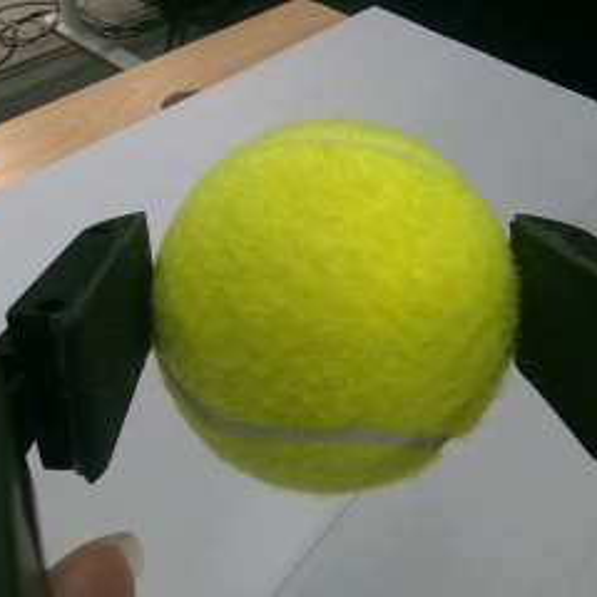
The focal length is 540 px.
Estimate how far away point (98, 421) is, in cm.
7.8
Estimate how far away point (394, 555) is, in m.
0.228
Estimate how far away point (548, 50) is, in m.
0.833
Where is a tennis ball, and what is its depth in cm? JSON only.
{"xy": [334, 304], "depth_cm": 6.5}
